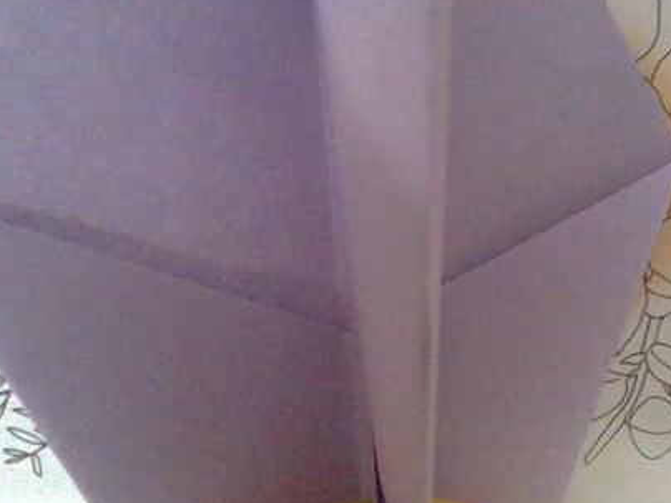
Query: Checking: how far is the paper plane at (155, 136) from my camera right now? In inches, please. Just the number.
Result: 3.3
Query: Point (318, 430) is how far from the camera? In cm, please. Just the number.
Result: 8.7
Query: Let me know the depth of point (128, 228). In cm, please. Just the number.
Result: 8.4
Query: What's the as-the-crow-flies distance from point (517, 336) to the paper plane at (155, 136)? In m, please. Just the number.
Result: 0.054
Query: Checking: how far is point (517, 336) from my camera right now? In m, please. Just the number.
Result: 0.087
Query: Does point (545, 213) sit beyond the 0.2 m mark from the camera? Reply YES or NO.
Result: NO
